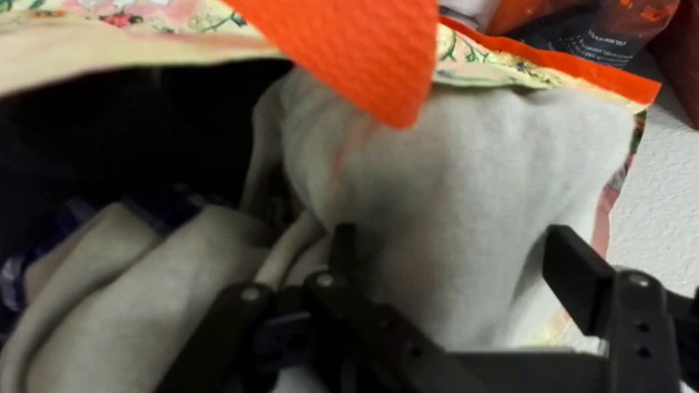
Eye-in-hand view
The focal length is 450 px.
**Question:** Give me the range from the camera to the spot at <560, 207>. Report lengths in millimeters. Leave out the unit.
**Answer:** 151

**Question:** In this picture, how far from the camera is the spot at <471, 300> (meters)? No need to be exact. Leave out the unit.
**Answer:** 0.13

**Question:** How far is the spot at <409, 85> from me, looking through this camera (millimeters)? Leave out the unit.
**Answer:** 130

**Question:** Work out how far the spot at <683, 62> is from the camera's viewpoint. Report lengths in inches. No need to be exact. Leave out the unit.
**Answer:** 21

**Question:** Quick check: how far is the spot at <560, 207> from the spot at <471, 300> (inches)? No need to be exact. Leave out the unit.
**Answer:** 2

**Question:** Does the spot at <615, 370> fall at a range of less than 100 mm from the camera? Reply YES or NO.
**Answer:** YES.

